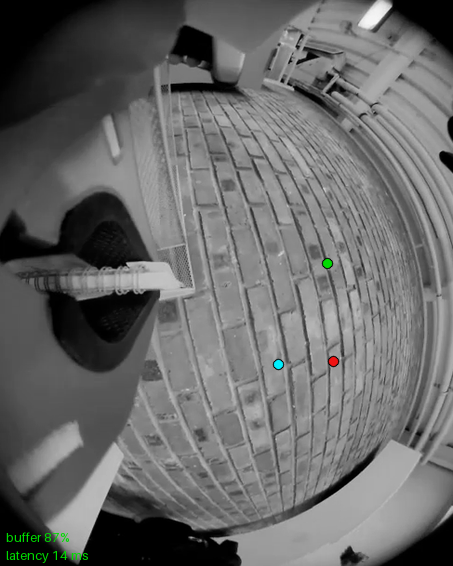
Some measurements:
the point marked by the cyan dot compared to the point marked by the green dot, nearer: The point marked by the cyan dot
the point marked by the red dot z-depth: 11 inches
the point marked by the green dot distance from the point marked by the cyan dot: 11 inches
